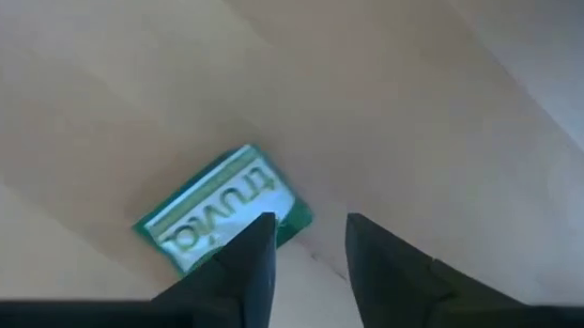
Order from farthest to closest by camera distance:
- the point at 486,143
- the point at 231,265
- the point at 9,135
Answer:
1. the point at 486,143
2. the point at 9,135
3. the point at 231,265

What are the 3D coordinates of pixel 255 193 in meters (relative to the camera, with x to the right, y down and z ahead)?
(-0.013, 0.010, 0.122)

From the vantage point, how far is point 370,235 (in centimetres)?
8.4

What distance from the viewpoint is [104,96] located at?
0.366 feet

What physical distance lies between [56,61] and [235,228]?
0.261 ft

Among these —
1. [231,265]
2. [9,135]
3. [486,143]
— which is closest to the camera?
[231,265]

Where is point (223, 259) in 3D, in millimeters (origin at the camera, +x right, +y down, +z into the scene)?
(-14, 19, 68)

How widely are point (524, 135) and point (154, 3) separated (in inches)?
5.41

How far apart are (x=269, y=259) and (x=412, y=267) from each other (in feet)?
0.095

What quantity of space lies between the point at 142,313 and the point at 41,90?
0.107 meters

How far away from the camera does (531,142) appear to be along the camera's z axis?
133 millimetres

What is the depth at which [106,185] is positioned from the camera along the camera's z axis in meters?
0.117

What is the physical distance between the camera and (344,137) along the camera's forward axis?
0.124 metres

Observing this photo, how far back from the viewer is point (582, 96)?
13.2 cm

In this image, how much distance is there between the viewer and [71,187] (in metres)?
0.116

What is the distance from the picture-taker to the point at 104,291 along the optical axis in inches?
4.91

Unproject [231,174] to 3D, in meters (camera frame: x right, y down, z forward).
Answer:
(-0.021, 0.004, 0.120)

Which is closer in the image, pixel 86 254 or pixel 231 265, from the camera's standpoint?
pixel 231 265

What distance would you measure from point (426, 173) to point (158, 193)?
9.7 centimetres

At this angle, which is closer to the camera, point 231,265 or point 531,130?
point 231,265

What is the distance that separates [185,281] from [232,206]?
0.204 feet

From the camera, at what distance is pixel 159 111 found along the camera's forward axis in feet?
0.377
